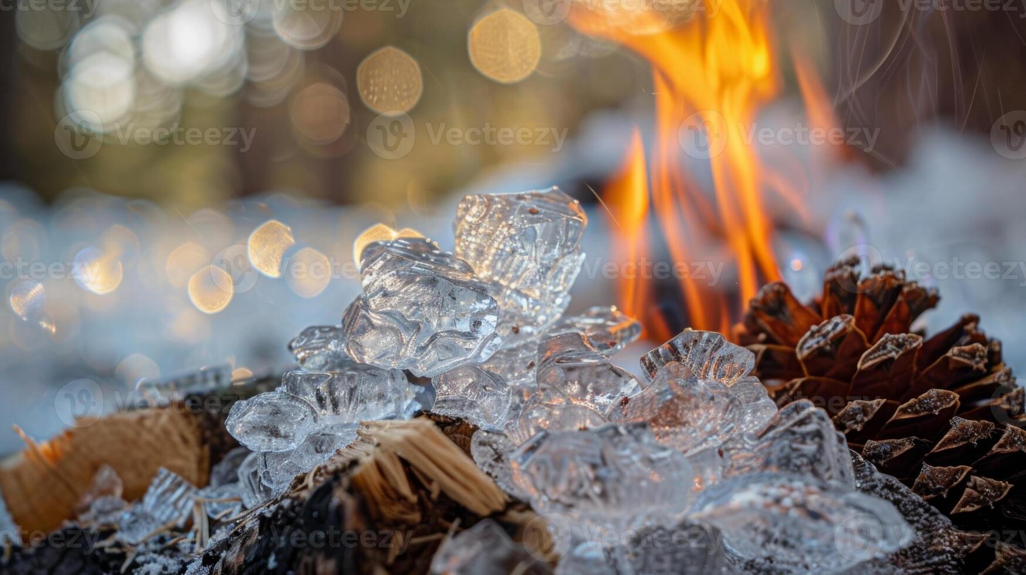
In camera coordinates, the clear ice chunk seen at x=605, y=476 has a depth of 138 millimeters.
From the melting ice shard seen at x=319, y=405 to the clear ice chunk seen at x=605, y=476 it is 90 millimeters.
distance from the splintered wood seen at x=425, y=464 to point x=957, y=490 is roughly 136 millimeters
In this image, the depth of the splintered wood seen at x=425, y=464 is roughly 158 millimeters.
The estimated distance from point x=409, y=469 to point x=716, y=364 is 91 millimeters.
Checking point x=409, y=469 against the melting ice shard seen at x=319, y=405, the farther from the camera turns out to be the melting ice shard seen at x=319, y=405.
